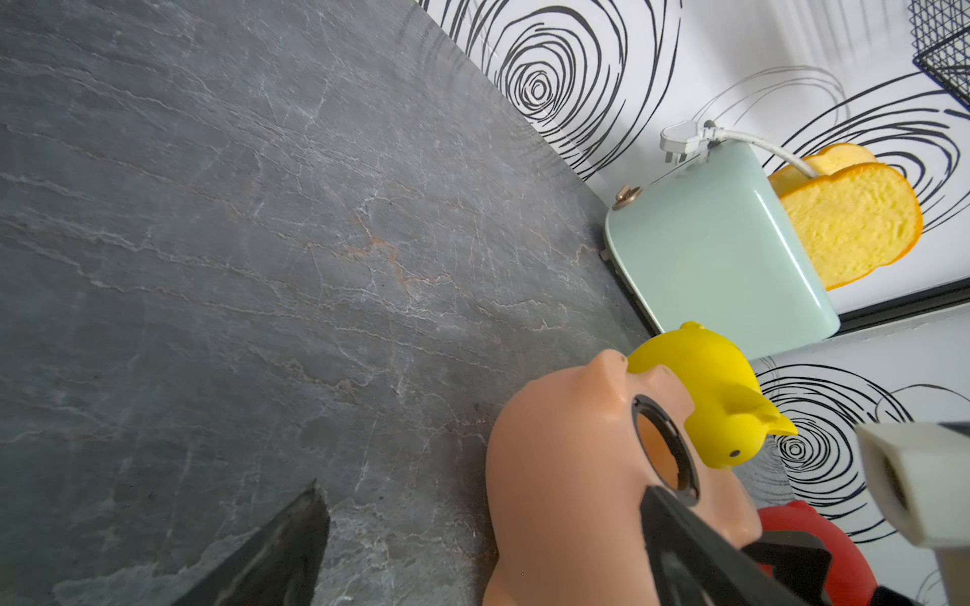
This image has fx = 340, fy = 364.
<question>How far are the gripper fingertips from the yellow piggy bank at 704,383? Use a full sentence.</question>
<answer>Distance from the claw tips to the yellow piggy bank at 704,383 is estimated at 9.6 inches.</answer>
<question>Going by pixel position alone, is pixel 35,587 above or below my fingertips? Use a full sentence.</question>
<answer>In the photo, pixel 35,587 is below the fingertips.</answer>
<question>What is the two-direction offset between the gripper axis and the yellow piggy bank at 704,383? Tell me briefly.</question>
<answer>Shift 6.9 inches right and 3.3 inches down.</answer>
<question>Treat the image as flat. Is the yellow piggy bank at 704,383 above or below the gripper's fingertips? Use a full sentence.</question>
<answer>In the image, the yellow piggy bank at 704,383 is above the gripper's fingertips.</answer>
